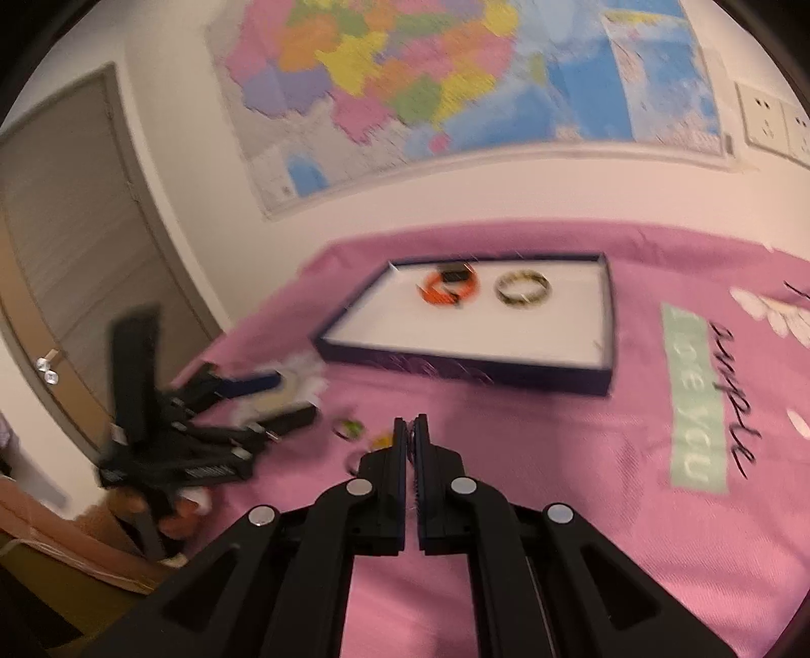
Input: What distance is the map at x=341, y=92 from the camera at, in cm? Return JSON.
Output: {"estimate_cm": 38.2}
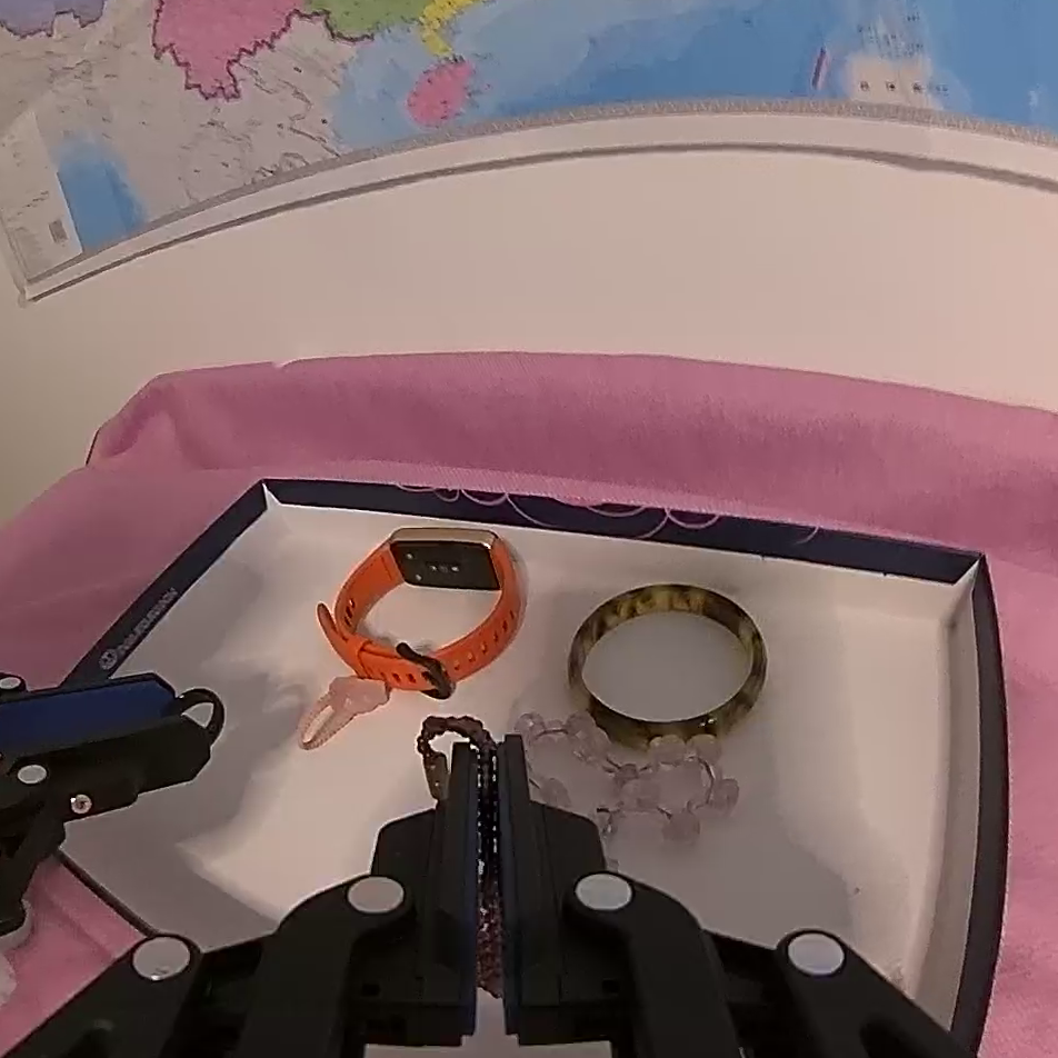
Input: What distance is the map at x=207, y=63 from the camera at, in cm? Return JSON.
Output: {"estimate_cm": 27.3}
